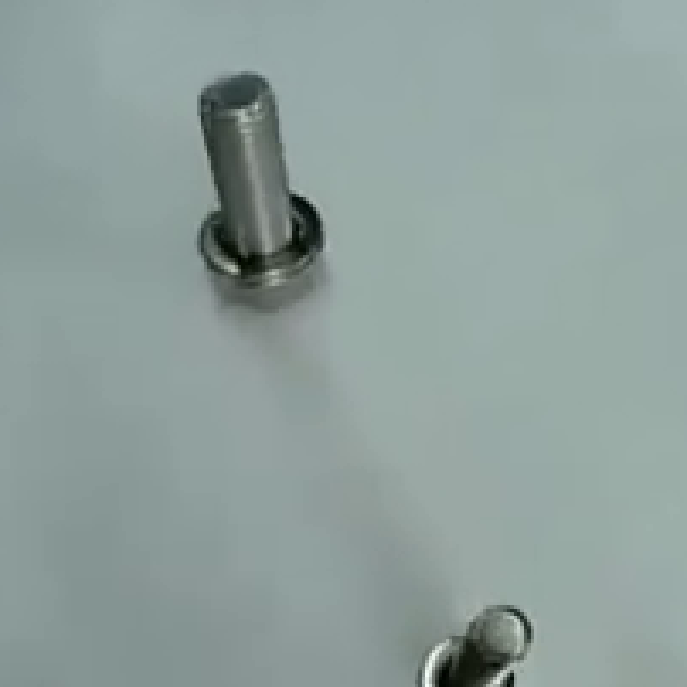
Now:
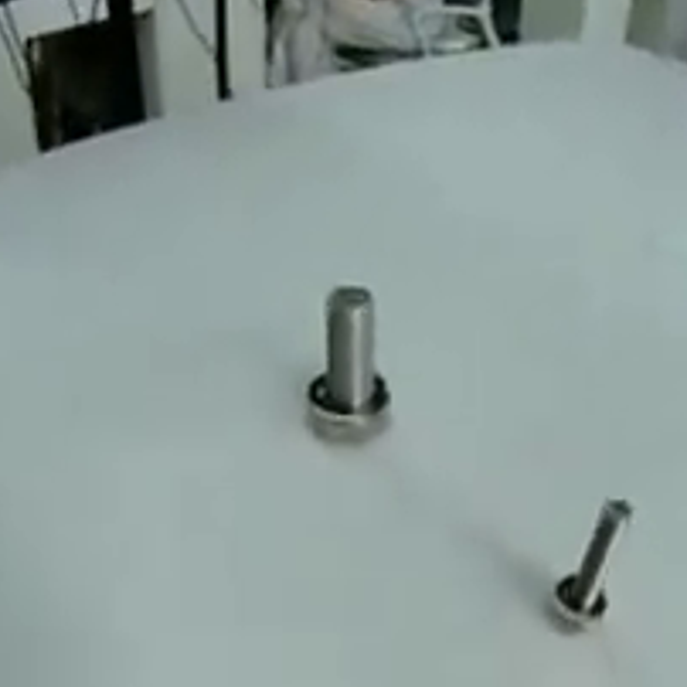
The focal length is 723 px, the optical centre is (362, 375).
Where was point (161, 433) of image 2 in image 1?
[39, 255]
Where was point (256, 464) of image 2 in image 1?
[124, 317]
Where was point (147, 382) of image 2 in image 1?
[57, 182]
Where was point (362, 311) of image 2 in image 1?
[252, 113]
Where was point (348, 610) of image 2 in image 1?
[143, 572]
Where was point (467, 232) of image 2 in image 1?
[562, 24]
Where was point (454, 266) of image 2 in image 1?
[523, 65]
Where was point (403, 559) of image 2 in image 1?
[248, 513]
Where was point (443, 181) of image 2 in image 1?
out of view
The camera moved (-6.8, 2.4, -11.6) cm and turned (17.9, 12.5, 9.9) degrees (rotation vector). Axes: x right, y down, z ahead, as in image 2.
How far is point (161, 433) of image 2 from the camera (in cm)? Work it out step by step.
Same point in image 1: (39, 255)
Lens distortion: too large to triangulate
Depth by eye ~ 31.3 cm
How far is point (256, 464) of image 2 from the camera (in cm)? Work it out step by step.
Same point in image 1: (124, 317)
Lens distortion: too large to triangulate
Depth by eye ~ 29.9 cm
